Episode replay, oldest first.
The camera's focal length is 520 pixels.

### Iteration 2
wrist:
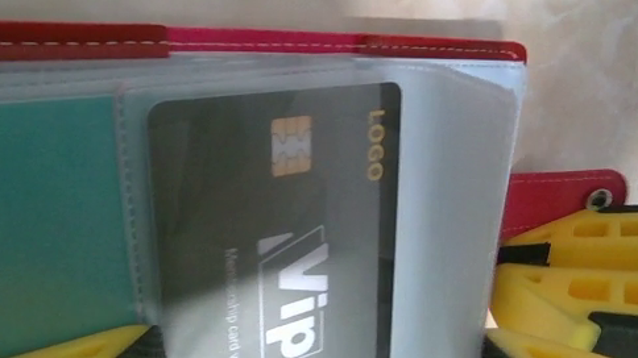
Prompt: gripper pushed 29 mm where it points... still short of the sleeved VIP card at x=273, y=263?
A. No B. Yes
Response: A


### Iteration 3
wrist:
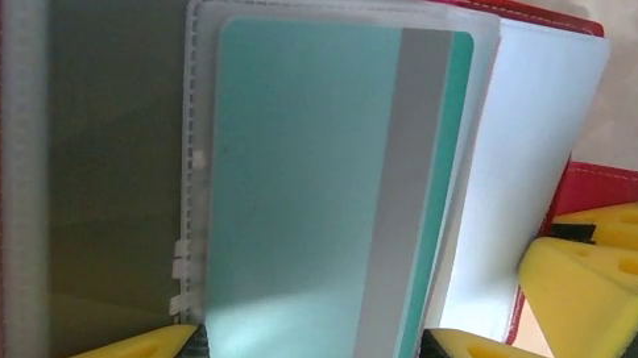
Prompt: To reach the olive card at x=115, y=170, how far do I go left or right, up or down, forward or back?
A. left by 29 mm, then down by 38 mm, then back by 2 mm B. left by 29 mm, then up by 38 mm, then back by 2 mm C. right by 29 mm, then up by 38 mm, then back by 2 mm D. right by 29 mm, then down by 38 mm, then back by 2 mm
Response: B

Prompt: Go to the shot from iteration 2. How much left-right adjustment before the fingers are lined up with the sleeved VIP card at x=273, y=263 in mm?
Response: Left by 8 mm


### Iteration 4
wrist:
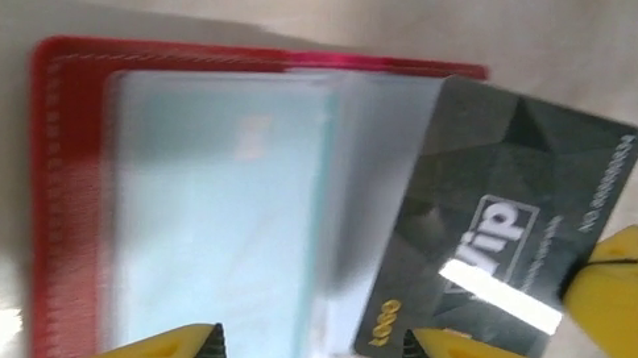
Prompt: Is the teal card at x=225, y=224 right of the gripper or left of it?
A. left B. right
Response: A

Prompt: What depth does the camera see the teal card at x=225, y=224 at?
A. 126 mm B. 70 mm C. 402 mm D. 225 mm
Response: A


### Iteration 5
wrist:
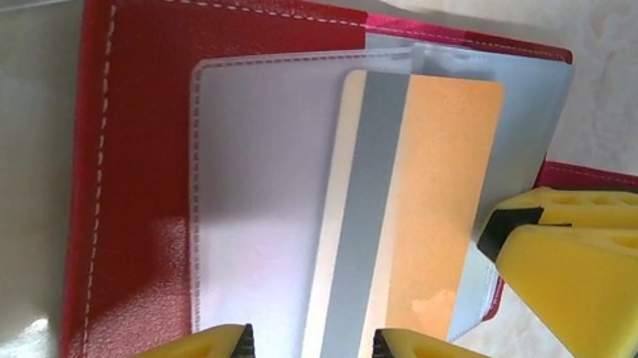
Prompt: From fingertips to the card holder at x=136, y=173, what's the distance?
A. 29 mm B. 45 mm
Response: B

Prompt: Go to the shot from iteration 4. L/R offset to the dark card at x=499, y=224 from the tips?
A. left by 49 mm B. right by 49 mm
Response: B

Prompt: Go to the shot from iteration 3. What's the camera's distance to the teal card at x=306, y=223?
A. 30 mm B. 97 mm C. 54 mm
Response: B

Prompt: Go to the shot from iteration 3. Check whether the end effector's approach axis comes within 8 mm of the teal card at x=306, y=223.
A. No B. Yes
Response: A

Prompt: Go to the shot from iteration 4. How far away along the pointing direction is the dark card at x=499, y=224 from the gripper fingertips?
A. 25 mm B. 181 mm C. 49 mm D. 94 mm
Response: C

